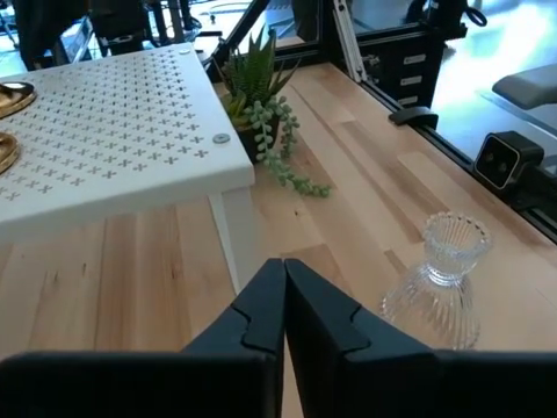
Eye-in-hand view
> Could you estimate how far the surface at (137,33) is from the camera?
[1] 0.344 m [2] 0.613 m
2
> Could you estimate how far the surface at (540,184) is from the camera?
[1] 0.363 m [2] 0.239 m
1
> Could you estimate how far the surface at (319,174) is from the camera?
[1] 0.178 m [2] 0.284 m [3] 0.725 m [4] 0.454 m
4
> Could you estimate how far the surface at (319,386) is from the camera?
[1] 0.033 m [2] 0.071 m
2
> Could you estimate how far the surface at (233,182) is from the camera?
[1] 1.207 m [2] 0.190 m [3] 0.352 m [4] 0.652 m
2
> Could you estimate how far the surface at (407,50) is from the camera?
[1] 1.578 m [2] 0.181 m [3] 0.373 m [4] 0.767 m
4
